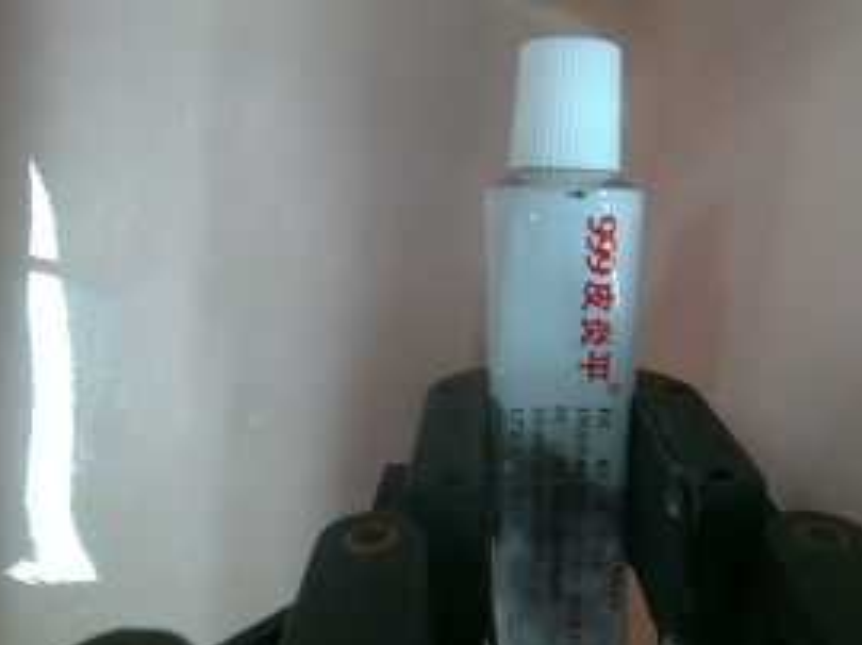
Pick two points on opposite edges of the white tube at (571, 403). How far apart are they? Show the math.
True size ≈ 2.0 cm
Edge pixels: (491, 401), (631, 405)
Size in pixels = √((631 − 491)² + (405 − 401)²) = 140 px
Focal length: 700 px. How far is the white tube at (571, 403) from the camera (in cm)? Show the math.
Distance = focal length × true size ÷ size in pixels = 700 × 2.0 ÷ 140 = 10.0 cm
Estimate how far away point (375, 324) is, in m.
0.16
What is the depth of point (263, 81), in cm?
14.5
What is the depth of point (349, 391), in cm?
15.9
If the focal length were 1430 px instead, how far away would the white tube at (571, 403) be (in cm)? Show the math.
Distance = focal length × true size ÷ size in pixels = 1430 × 2.0 ÷ 140 = 20.4 cm
